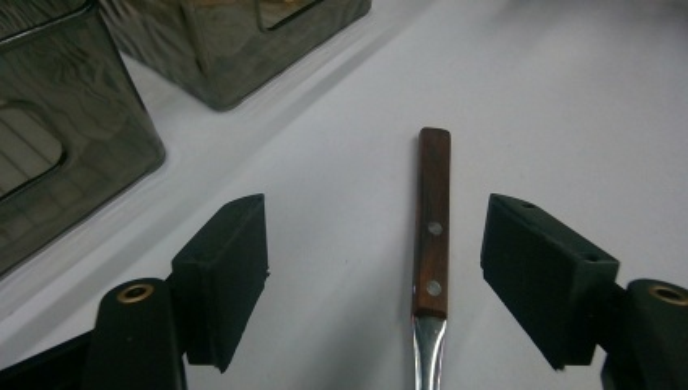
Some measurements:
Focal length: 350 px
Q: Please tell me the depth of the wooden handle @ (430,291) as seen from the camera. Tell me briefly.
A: Somewhere near 5.3 in.
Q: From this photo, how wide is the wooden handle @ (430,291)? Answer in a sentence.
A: That'd be about 0.5 in.
